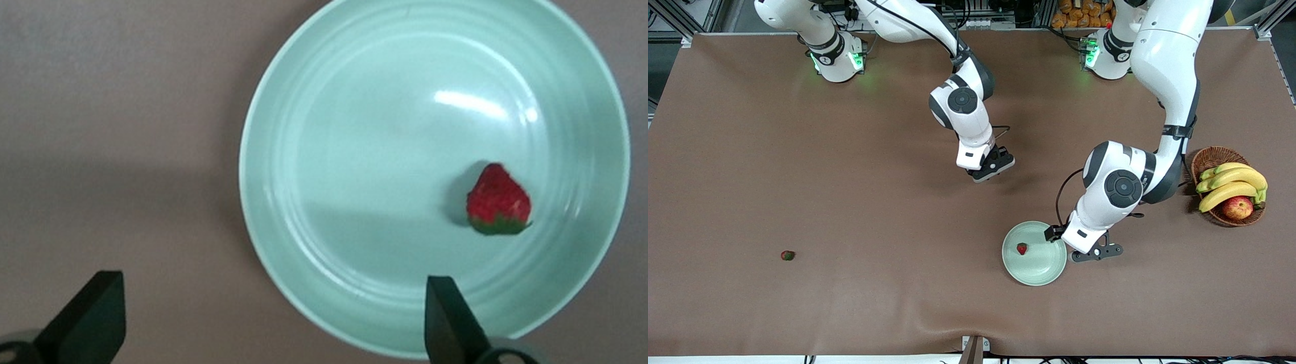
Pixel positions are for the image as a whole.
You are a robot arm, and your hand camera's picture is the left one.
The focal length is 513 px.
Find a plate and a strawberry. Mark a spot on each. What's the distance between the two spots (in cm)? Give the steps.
Plate: at (383, 119), depth: about 27.2 cm
Strawberry: at (498, 201), depth: about 25.2 cm
Gap across the image: about 6.7 cm
Depth gap = 27.2 - 25.2 = 2.0 cm
Total distance = sqrt(gap across the image^2 + depth gap^2) = sqrt(6.7^2 + 2.0^2) = 7.0 cm
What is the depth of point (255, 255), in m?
0.28
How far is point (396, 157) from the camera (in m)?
0.27
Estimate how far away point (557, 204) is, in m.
0.28
